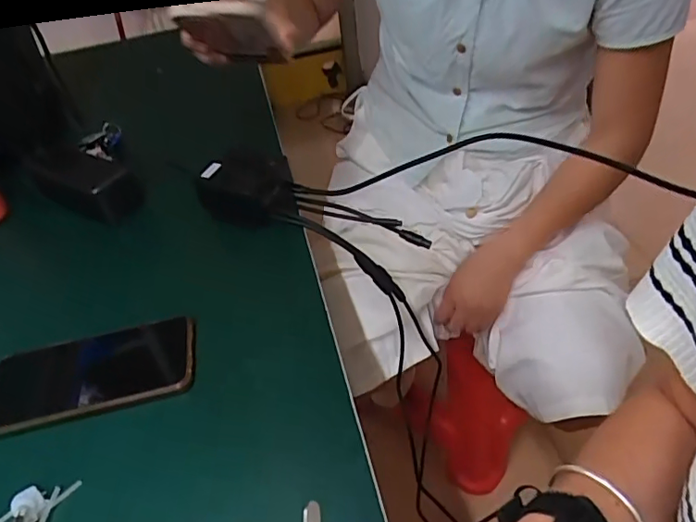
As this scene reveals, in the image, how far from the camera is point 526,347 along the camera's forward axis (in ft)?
2.195

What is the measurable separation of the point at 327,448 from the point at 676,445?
222 millimetres

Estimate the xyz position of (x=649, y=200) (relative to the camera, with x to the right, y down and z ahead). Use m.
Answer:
(0.394, -0.079, 0.695)

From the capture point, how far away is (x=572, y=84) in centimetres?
74.1

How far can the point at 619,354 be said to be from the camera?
65.4cm

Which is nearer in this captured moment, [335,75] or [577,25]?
[577,25]

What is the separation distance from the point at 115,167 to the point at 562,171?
54.0cm

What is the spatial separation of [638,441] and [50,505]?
0.385 metres

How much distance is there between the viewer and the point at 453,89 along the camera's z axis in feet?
2.316

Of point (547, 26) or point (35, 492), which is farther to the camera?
point (547, 26)

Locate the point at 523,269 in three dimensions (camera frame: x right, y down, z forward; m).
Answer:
(0.231, 0.012, 0.702)

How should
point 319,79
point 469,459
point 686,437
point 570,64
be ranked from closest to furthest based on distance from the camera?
point 686,437
point 570,64
point 469,459
point 319,79

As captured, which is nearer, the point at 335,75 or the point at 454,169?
the point at 454,169

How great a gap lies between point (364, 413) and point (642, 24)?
2.465ft

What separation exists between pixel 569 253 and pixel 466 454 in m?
0.503

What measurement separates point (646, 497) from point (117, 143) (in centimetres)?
68.4

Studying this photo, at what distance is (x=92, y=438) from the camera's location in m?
0.391

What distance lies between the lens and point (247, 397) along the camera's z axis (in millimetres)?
417

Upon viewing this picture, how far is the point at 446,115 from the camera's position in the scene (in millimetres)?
731

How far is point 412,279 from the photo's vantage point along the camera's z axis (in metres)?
0.712

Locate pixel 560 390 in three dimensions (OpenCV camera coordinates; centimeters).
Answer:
(25.2, 15.3, 63.2)

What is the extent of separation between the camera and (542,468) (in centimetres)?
104.8

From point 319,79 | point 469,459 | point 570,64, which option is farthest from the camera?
point 319,79
